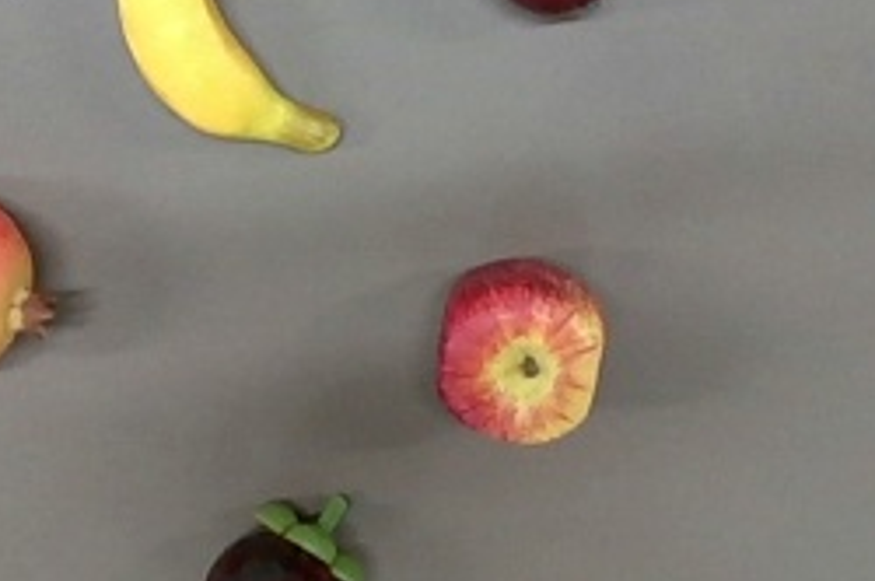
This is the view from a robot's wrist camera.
Planning a pinch grasp on the apple at (523,320): how wide is it in cm? Answer: 5.9 cm
What's the depth of the banana at (204,75) in this frame in cm? Answer: 51.8 cm
Find the distance between the apple at (523,320) and the banana at (204,75). (Unit: cm) Answer: 15.2 cm
How far does the apple at (523,320) lie from the point of view of this shot in cm? Answer: 50.6 cm
